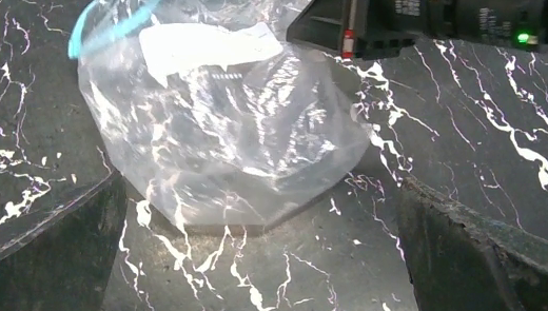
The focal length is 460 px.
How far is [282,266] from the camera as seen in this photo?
373mm

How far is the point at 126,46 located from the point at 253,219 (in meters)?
0.188

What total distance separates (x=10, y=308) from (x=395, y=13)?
0.278m

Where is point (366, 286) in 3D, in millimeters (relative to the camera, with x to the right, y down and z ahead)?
(75, 106, 380)

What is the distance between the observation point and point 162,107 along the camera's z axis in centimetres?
40.0

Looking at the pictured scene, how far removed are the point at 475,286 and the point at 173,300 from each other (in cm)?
29.1

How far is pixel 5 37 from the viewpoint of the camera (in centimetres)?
39.6

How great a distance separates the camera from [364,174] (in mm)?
416

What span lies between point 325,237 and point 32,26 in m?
0.323

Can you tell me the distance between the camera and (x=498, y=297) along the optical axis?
0.085 meters

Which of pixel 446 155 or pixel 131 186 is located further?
pixel 446 155

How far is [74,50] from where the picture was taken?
0.399 meters

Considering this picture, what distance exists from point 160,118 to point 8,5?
0.181 m

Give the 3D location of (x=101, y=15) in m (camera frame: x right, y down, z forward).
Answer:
(-0.159, -0.130, 0.410)

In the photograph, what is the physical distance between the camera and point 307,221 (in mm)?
390

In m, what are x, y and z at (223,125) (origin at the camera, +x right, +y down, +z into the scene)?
(-0.044, -0.026, 0.402)

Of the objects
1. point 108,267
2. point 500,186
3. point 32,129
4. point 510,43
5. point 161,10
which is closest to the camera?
point 108,267

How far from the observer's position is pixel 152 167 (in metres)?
0.380

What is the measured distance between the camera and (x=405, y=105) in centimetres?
45.1

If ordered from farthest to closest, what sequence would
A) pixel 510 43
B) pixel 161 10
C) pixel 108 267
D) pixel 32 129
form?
1. pixel 161 10
2. pixel 32 129
3. pixel 510 43
4. pixel 108 267

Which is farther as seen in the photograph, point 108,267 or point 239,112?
point 239,112

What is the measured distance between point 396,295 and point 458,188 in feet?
0.395

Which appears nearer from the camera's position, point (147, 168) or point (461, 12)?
point (461, 12)
